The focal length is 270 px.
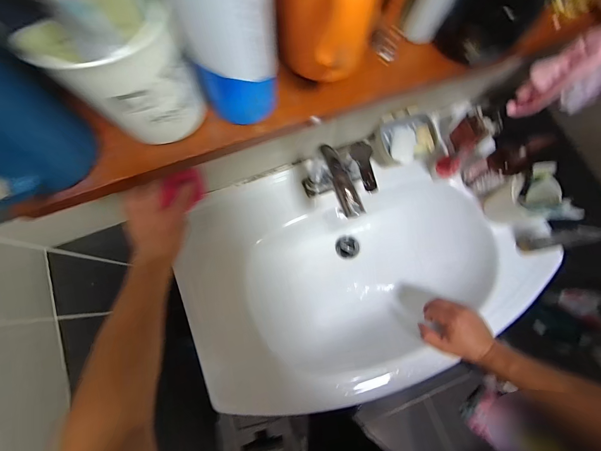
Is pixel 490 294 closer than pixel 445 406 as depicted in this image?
Yes

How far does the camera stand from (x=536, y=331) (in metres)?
0.835

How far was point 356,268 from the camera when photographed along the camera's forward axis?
0.721m

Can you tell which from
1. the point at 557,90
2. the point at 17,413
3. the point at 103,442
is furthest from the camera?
the point at 557,90

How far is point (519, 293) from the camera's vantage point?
54.2cm

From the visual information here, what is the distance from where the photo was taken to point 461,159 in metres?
0.565

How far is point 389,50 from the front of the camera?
26.2 cm

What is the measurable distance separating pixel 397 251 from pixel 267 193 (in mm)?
362

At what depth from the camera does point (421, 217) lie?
2.099 feet

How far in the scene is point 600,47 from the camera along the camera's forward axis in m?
0.407

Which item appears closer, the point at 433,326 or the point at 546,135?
the point at 433,326

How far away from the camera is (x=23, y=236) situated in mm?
497

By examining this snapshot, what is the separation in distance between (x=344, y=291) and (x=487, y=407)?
3.754 ft

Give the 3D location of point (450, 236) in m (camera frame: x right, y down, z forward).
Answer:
(0.341, 0.025, 0.603)

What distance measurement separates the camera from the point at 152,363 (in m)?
0.348

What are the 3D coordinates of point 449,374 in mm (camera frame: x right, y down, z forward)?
(726, 726, 1293)

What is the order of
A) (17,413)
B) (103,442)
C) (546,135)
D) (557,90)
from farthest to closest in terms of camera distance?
(546,135) → (557,90) → (17,413) → (103,442)

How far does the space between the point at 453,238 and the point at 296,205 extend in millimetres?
365

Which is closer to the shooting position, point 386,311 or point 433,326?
point 433,326

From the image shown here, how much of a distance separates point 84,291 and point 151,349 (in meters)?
0.372

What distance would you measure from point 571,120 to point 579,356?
25.78 inches

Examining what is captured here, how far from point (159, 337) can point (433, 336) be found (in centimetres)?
45.7

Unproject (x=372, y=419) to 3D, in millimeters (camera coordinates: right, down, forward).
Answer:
(333, 896, 1231)
